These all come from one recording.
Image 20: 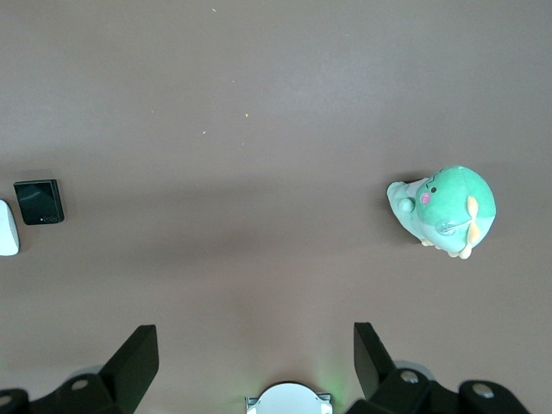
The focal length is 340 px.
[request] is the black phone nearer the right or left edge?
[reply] left
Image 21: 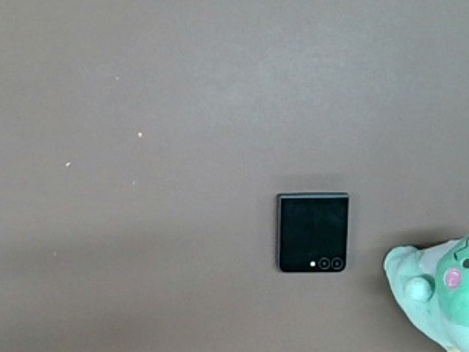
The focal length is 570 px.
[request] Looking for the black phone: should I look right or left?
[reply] right
